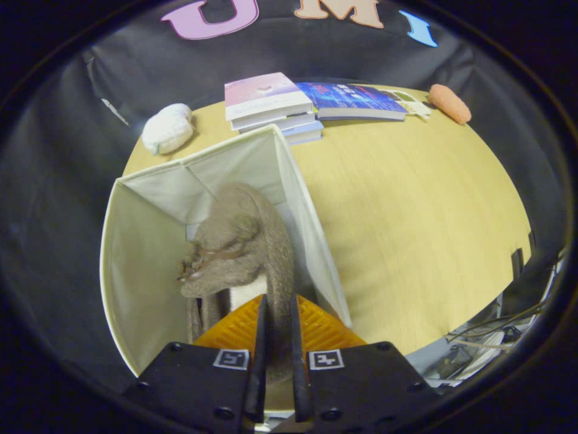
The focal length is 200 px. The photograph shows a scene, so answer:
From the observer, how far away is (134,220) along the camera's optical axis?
0.576 ft

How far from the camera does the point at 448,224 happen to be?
0.274 meters

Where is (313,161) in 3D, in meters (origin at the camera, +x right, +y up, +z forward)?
(0.046, 0.121, 0.357)

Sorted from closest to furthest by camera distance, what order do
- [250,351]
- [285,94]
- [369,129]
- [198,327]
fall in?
[250,351] → [198,327] → [285,94] → [369,129]

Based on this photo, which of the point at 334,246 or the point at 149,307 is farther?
the point at 334,246

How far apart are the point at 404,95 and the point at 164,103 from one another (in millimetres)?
876

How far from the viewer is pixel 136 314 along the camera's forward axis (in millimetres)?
129

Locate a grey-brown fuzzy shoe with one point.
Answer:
[242, 241]

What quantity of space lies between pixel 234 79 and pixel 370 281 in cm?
79.8

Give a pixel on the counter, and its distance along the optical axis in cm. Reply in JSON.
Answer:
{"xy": [413, 241], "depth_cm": 26.8}

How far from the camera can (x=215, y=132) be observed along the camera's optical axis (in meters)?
0.435

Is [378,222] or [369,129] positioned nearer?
[378,222]

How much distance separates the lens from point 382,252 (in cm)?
26.6

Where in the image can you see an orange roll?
(450,103)

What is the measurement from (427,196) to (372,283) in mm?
215

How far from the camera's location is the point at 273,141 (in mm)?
175

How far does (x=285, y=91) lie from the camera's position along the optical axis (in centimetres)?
33.3

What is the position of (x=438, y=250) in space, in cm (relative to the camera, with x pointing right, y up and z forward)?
(25.0, -6.0, 25.6)

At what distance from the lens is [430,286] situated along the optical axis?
9.10 inches

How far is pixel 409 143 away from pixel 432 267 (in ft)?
1.050
